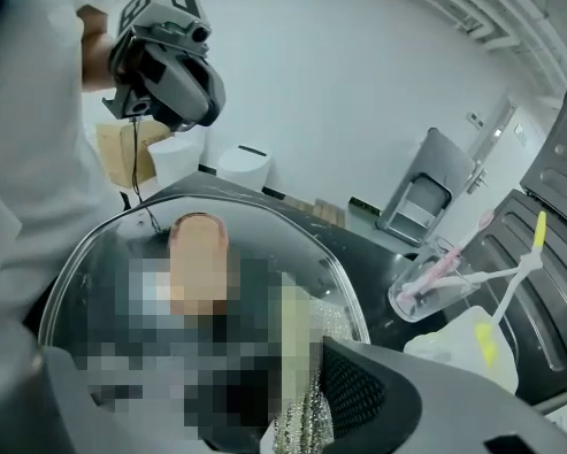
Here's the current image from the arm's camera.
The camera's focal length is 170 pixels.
Q: Need depth of point (396, 220) from the camera. Reply in plain English.
A: Point (396, 220) sits about 1.561m away.
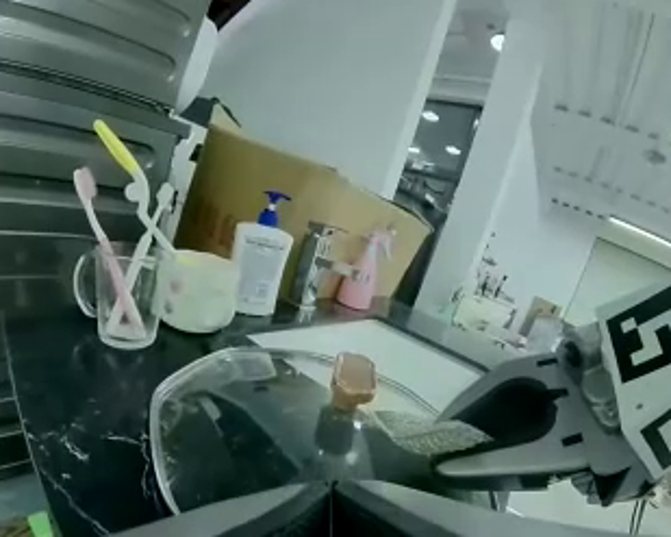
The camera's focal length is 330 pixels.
Q: Need depth of point (85, 401) from the camera. Reply in plain English.
A: Point (85, 401) sits about 0.206m away.
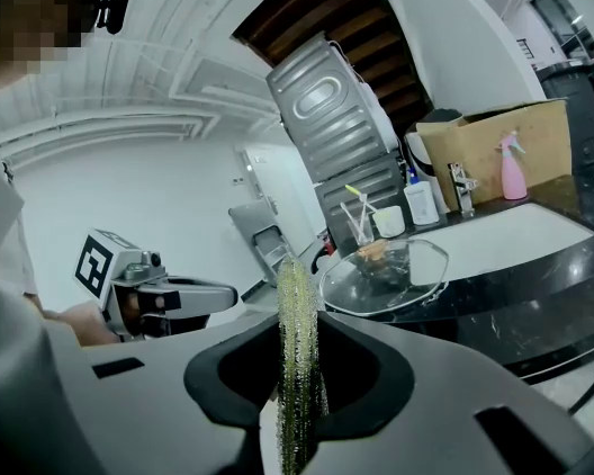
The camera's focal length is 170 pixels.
Q: Need depth of point (398, 190) from the camera. Reply in plain English.
A: Point (398, 190) sits about 0.779m away.
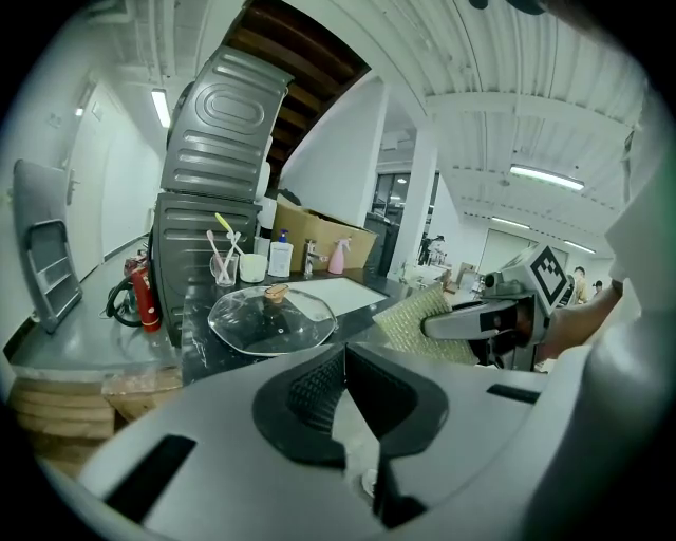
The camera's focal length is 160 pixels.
Q: Need depth of point (479, 272) from the camera. Reply in plain English.
A: Point (479, 272) sits about 5.074m away.
